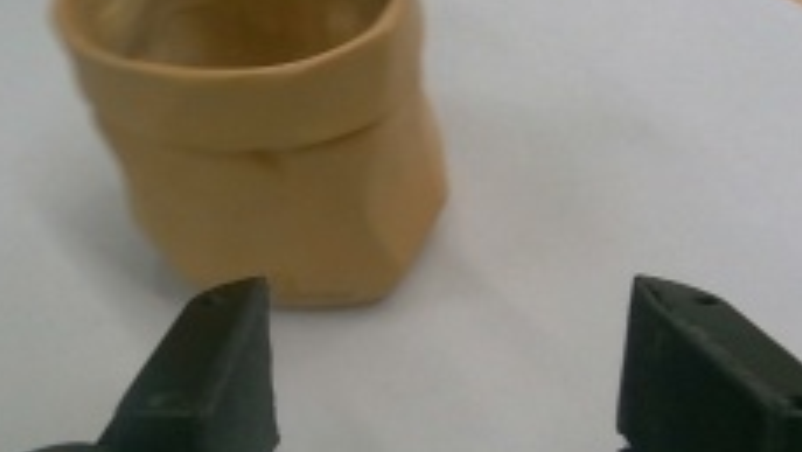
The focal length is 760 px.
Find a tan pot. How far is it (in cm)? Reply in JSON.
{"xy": [285, 78], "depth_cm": 14.1}
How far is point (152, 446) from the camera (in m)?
0.072
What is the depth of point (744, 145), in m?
0.233
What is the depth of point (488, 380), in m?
0.187
